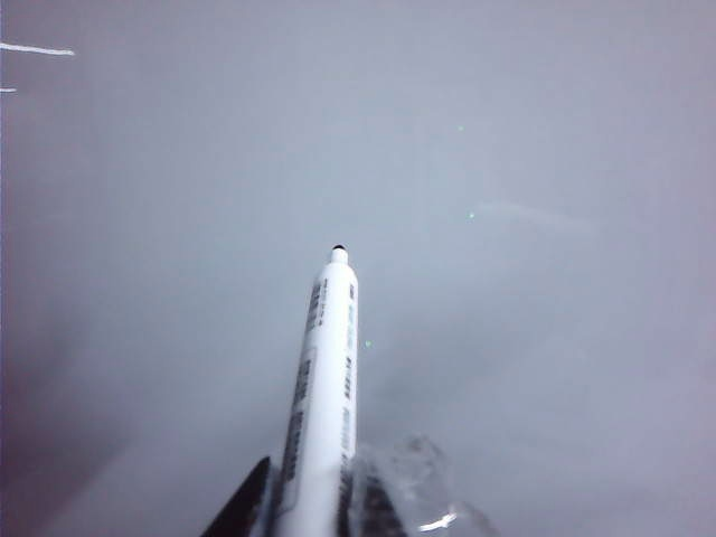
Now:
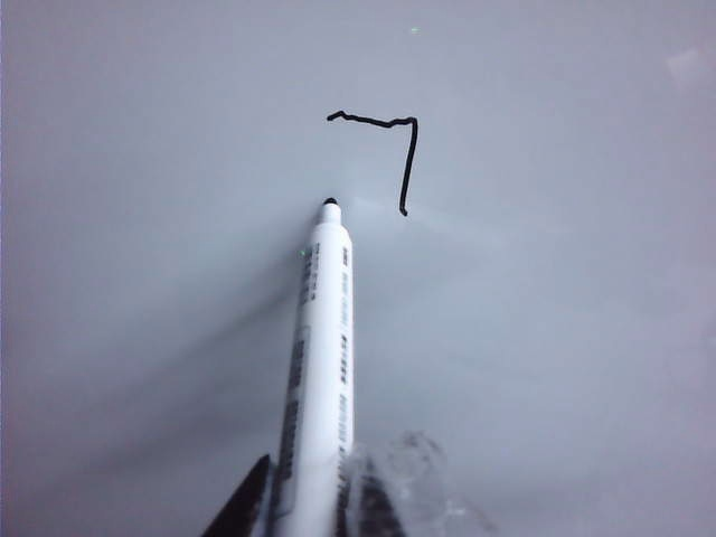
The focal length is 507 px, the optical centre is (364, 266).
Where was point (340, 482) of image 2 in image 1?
moved
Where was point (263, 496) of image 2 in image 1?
on the gripper
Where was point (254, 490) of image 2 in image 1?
on the gripper
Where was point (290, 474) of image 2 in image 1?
on the gripper
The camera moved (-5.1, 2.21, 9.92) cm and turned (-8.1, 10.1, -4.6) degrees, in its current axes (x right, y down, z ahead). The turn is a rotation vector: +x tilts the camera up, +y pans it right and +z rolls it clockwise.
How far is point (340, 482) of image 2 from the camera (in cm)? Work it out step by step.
Match in image 1: it moved, so can't triangulate
Depth ≈ 9.6 cm
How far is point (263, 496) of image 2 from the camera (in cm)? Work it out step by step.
Match in image 1: it moves with the camera, so can't triangulate
Depth ≈ 8.4 cm
